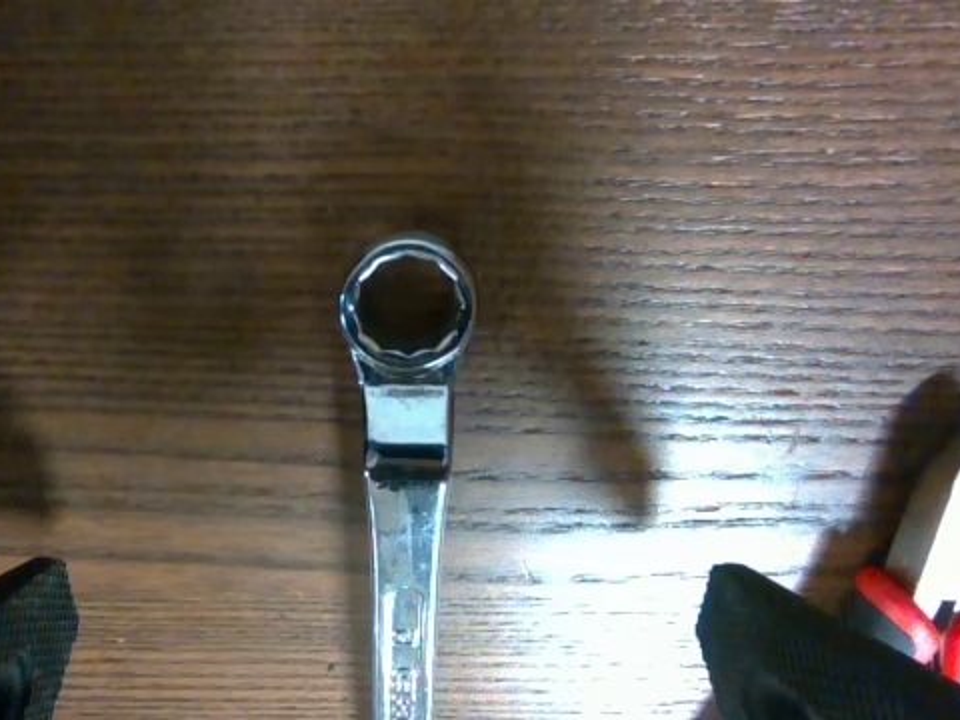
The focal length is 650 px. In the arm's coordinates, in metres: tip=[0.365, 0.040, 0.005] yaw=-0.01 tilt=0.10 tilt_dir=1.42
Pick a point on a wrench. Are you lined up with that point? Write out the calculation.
Wrench: pixel (407, 311)
Spot straight below the gripper: (384, 586)
Error right in the image ≈ 0.004 m
Error up in the image ≈ 0.040 m
Image right, in the arm's axes = (cos(yaw), sin(yaw)) = (cos(-0.01), sin(-0.01)) = (1.000, -0.010)
Image up, in the arm's axes = (-sin(yaw), cos(yaw)) = (0.010, 1.000)
Move = error right × image right + error up × image up = 0.004 × (1.000, -0.010) + 0.040 × (0.010, 1.000) = (0.004, 0.040) m
New position = tip + move = (0.365, 0.040) + (0.004, 0.040) = (0.369, 0.080) m
Length of the move = √(0.004² + 0.040²) = 0.040 m
Lined up (within 0.02 m)? 0.040 ≥ 0.02, so no
